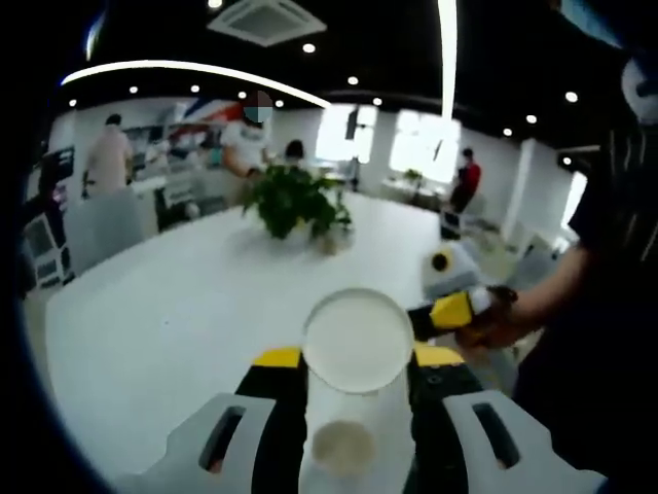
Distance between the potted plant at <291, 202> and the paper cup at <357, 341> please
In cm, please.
65.5 cm
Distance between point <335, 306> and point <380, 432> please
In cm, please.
32.6 cm
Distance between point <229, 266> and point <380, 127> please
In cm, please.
523.9 cm
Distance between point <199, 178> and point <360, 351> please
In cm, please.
297.3 cm
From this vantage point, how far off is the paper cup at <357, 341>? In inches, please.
3.8 in
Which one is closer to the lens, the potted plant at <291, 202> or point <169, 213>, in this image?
the potted plant at <291, 202>
